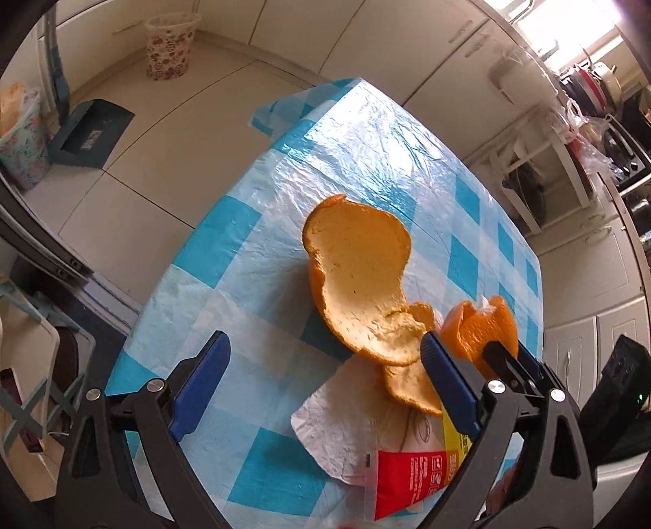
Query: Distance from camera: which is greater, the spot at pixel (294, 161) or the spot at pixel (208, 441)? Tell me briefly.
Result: Looks like the spot at pixel (294, 161).
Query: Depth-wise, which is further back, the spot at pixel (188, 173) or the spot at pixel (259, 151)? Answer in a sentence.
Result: The more distant is the spot at pixel (259, 151).
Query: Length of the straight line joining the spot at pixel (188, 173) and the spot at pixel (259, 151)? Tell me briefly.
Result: 9.1 in
